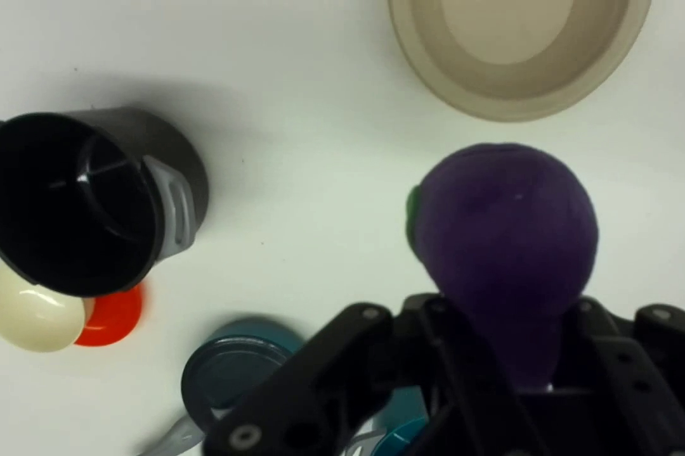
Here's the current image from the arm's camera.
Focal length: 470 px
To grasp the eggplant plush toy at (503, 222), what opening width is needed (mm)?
A gripper closing on the eggplant plush toy at (503, 222) needs an opening of about 47 millimetres.

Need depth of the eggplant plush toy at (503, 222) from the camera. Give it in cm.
The distance from the camera to the eggplant plush toy at (503, 222) is 12.4 centimetres.

